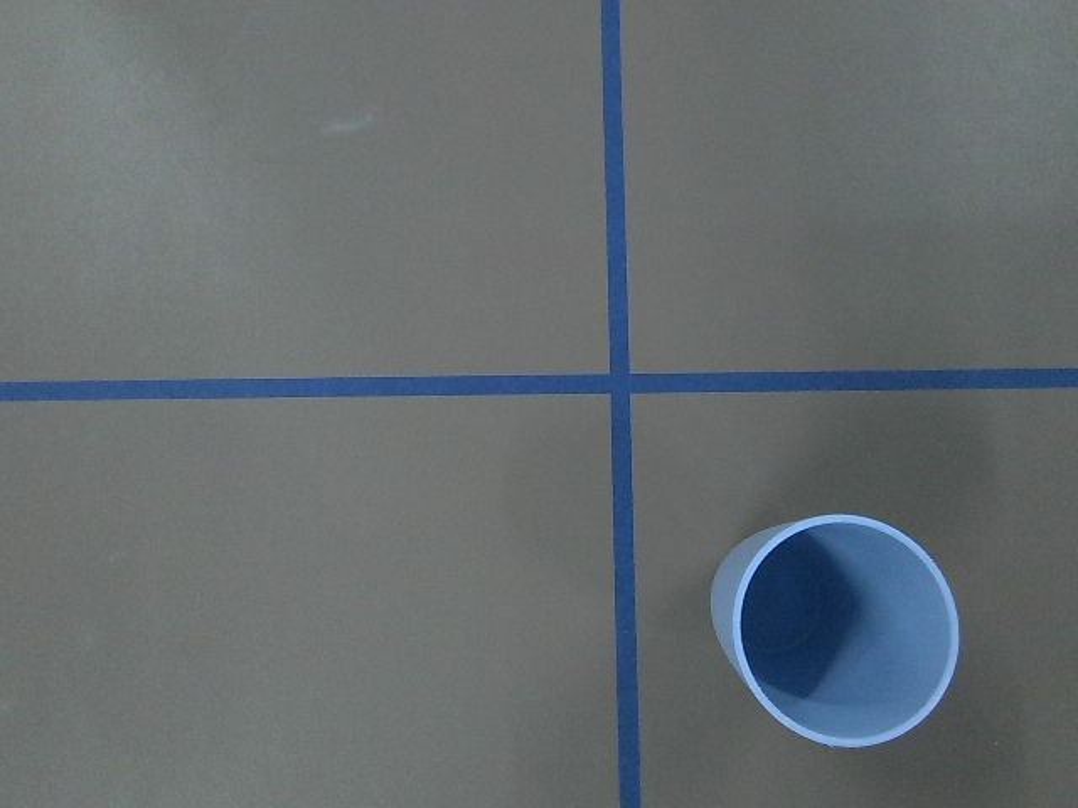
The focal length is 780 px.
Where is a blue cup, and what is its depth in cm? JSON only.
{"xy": [832, 613], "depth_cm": 36.4}
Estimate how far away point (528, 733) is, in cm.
37.1
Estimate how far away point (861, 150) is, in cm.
40.6
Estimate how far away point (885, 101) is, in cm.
41.0
